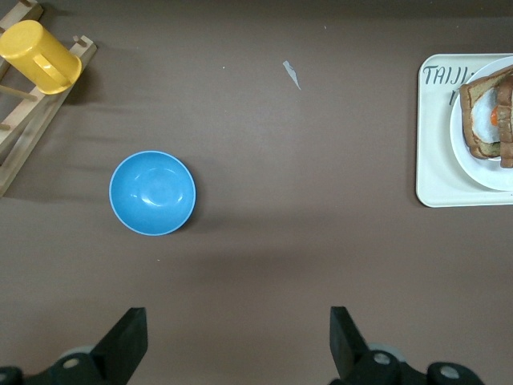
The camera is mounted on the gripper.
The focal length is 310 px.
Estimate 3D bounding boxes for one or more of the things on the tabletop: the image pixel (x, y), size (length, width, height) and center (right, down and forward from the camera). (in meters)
1. blue bowl: [151, 192], [0.133, 0.131, 0.044], [-0.167, 0.001, 0.517] m

